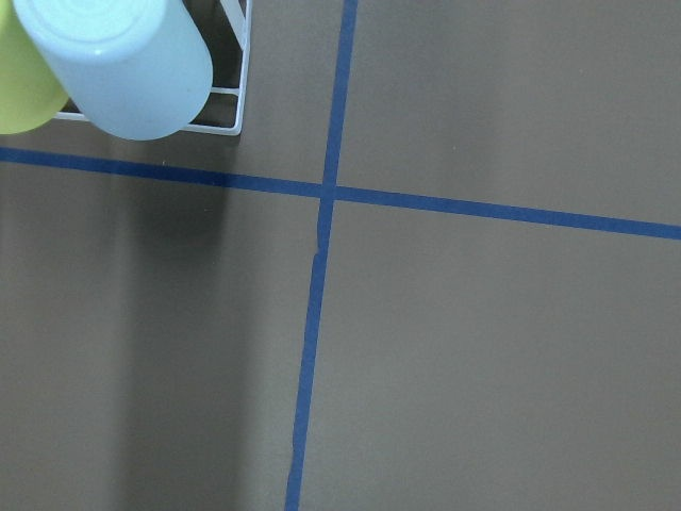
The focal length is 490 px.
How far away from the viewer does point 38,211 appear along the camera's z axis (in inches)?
13.45

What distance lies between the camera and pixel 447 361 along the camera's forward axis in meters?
0.35

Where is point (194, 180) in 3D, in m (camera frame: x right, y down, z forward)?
(-0.104, -0.051, 0.345)

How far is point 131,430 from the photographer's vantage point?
34.6cm

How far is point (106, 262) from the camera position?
344 mm

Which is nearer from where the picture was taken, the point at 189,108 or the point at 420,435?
the point at 189,108

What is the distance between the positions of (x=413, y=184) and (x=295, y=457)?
0.21m

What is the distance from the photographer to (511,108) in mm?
352

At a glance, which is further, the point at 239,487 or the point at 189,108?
the point at 239,487

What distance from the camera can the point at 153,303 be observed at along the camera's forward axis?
0.34 m

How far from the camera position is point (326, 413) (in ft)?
1.15

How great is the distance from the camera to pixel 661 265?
0.36m

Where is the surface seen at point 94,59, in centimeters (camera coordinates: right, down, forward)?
(-9.6, -7.5, 19.0)

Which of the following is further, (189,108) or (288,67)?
(288,67)

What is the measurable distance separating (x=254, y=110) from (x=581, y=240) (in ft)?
0.82

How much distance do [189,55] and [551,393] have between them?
1.052 feet

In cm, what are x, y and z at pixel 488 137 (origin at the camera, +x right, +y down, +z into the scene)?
(10.5, -8.3, 35.2)

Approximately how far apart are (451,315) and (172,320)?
0.20 m

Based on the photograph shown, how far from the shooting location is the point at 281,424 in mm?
349

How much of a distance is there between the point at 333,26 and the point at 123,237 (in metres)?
0.21

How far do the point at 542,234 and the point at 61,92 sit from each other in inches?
12.43
